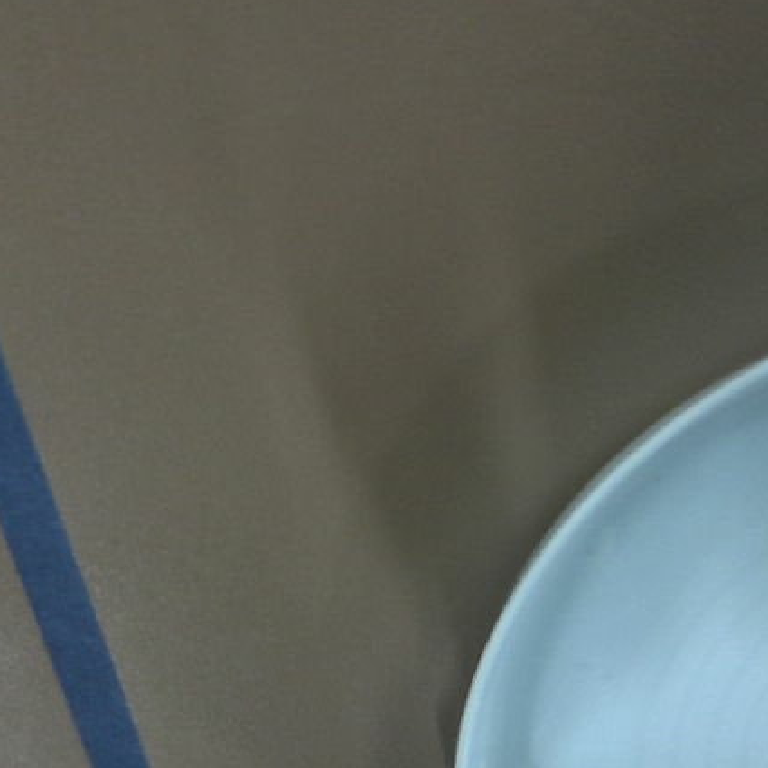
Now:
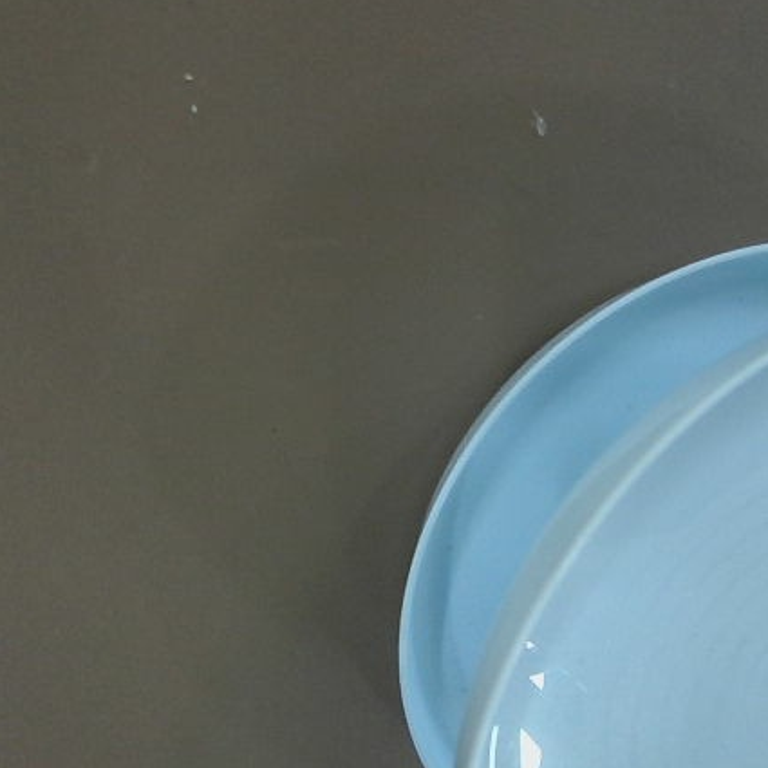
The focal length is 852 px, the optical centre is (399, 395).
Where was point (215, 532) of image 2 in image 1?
out of view
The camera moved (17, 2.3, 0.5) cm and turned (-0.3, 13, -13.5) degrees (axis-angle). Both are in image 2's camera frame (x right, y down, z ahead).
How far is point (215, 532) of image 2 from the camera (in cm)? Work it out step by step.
Same point in image 1: out of view, so can't triangulate
Depth ≈ 20.2 cm
